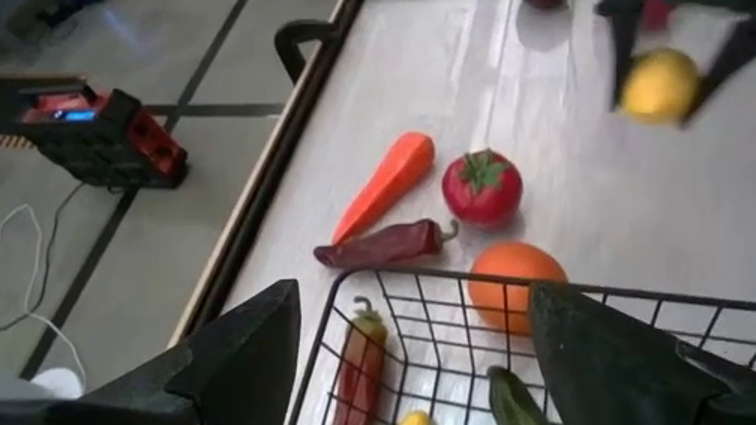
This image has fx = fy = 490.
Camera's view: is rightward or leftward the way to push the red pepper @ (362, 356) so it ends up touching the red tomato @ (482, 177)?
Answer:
Rightward
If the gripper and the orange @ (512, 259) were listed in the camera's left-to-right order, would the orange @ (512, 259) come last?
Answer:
Yes
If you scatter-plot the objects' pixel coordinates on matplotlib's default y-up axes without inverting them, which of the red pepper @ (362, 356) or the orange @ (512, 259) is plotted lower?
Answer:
The orange
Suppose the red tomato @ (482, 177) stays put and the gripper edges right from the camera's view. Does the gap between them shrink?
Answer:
Yes
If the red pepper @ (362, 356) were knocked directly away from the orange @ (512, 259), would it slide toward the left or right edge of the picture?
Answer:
Left
